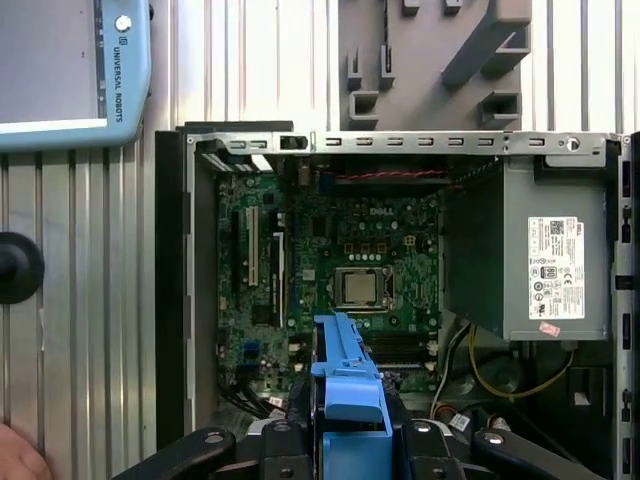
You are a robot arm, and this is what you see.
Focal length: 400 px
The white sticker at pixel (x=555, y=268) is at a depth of 297 millimeters.
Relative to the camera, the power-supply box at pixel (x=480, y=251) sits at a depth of 343 millimeters.
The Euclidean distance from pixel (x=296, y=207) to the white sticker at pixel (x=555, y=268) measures 255 millimeters.
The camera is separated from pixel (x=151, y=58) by 453 millimeters.
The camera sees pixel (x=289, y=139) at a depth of 282 millimeters.
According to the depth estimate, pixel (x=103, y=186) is 455 millimeters from the camera.
